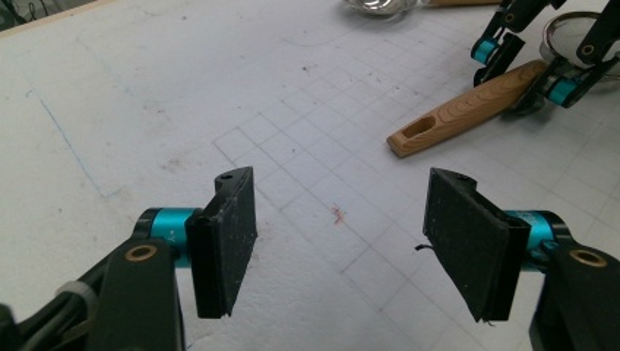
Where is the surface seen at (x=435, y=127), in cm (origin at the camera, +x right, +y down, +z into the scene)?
(7.6, -2.8, 19.0)

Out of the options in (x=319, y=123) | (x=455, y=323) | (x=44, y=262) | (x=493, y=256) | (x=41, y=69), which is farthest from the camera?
(x=41, y=69)

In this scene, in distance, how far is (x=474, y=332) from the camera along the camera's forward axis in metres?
0.13

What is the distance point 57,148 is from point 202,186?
0.11 metres

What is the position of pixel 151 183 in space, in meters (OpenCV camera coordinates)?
(-0.093, 0.006, 0.187)

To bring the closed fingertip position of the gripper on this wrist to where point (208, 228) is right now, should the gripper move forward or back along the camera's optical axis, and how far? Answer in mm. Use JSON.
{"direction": "back", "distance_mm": 41}

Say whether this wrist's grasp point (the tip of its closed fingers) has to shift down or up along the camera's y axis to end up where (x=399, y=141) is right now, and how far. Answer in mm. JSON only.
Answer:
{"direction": "up", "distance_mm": 26}

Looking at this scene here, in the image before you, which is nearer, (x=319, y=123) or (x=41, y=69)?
(x=319, y=123)

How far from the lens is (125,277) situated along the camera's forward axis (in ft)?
0.19

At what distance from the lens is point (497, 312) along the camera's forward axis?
72 mm

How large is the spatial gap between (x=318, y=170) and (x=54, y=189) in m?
0.16

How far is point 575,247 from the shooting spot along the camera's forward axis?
0.07m

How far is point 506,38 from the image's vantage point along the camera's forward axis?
21.2cm

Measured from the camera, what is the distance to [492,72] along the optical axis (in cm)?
21.4

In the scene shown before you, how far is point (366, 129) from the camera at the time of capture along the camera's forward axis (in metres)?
0.21

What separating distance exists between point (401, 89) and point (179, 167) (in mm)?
165

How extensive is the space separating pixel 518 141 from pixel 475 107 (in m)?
0.04

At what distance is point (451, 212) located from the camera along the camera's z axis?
9.1cm

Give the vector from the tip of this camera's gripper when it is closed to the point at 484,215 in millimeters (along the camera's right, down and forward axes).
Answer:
(31, 3, -38)

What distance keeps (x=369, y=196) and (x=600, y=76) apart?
15.2 cm

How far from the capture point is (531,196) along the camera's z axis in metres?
0.17

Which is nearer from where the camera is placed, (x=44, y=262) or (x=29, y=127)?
(x=44, y=262)

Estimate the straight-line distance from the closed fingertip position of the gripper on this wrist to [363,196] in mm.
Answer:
68

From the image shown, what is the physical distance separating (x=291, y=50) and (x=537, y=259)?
0.806ft

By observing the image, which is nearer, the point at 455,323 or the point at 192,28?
the point at 455,323

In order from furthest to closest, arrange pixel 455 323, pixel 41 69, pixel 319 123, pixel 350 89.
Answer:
pixel 41 69 > pixel 350 89 > pixel 319 123 > pixel 455 323

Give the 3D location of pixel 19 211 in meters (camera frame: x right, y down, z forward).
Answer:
(-0.164, 0.021, 0.178)
